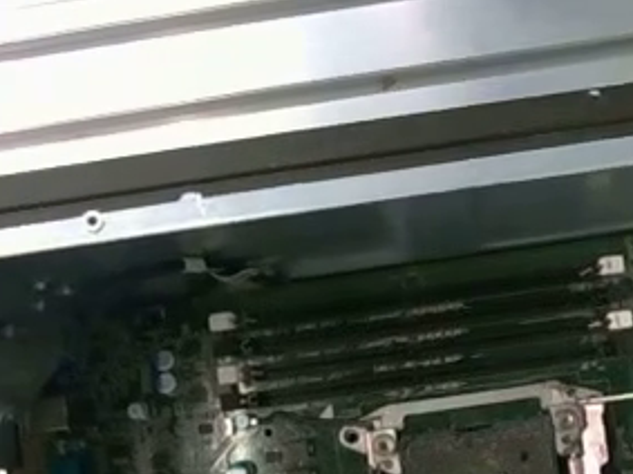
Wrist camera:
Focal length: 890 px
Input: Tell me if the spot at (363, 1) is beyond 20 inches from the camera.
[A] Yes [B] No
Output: B
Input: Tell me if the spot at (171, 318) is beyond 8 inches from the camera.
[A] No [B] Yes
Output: B
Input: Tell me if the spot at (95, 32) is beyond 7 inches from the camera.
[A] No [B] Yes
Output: B
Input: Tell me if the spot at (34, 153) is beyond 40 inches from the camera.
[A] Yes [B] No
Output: B
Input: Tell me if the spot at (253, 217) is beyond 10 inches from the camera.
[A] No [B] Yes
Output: A
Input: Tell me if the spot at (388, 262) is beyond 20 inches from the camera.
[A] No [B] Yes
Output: A
